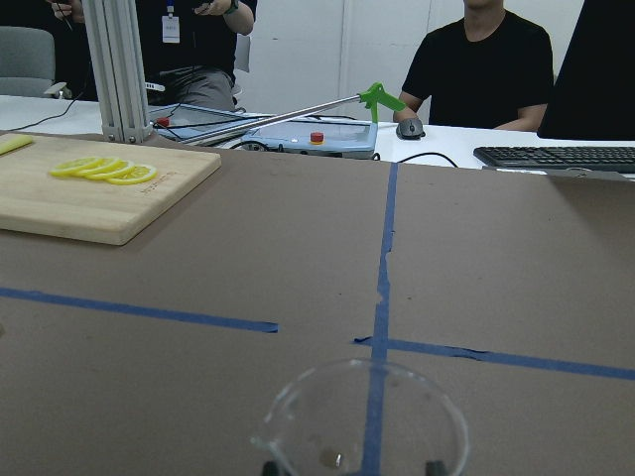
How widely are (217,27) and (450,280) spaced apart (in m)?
1.521

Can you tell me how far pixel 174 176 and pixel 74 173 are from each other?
10.7 cm

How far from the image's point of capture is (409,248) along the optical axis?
0.438m

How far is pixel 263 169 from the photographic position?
0.623 m

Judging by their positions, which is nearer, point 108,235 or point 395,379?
point 395,379

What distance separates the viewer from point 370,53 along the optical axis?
93.86 inches

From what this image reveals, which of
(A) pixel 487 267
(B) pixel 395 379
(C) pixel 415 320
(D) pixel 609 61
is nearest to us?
(B) pixel 395 379

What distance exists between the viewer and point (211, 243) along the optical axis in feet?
1.418

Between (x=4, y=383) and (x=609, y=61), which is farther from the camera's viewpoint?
(x=609, y=61)

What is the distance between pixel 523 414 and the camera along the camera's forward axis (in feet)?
0.869

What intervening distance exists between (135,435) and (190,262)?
180 millimetres

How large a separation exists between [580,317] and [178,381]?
0.970 feet

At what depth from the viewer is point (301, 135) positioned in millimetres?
1049

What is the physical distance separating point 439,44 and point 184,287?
1.530 metres

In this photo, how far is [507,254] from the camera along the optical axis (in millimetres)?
435

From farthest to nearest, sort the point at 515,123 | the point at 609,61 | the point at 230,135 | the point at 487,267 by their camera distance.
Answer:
the point at 515,123 → the point at 230,135 → the point at 609,61 → the point at 487,267

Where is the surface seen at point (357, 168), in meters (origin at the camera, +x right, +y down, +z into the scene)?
(0.055, -0.096, 0.641)

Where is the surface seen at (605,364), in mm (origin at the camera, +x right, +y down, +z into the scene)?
(191, 85, 305)

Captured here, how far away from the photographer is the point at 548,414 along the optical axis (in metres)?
0.266

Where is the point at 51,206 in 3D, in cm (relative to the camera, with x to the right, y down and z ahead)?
(-26.3, -2.9, 45.1)

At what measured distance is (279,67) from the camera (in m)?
2.484

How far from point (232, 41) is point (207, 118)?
0.682 metres
